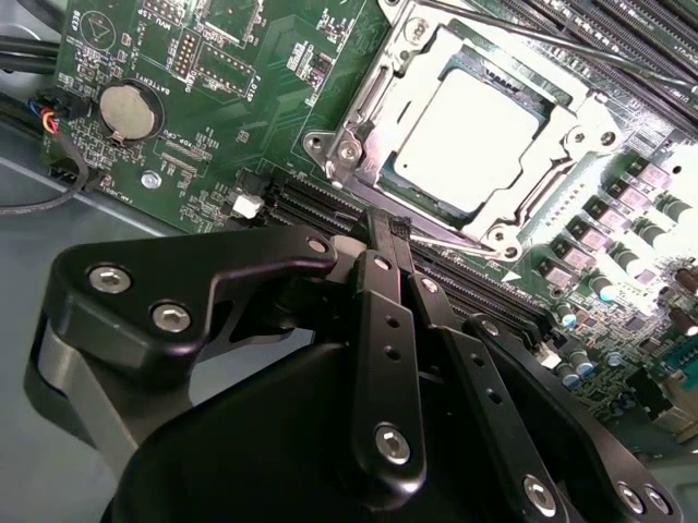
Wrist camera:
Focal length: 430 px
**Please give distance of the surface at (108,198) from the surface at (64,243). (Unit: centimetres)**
Around 3.4 cm.

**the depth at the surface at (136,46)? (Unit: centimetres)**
It's 15.2 cm away.

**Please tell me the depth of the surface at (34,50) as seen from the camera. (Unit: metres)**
I'd say 0.164 m.

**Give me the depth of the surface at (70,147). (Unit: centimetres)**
I'd estimate 15.6 cm.

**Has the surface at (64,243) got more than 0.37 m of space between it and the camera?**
no

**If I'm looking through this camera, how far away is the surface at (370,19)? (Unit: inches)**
5.7 in from the camera.

